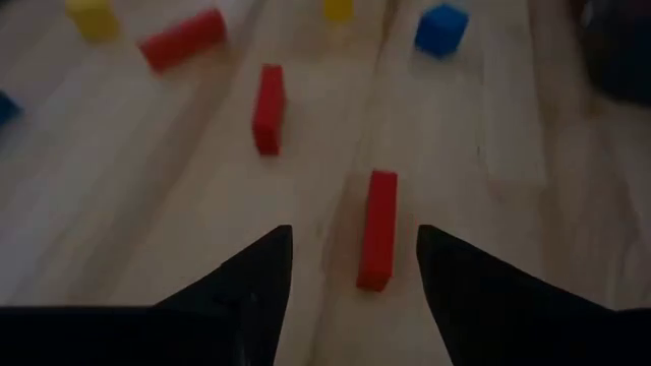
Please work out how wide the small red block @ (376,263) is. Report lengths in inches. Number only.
0.6
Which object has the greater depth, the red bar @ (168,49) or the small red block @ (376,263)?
red bar
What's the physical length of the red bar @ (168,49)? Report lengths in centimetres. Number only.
7.4
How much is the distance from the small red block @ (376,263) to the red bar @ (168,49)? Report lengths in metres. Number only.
0.247
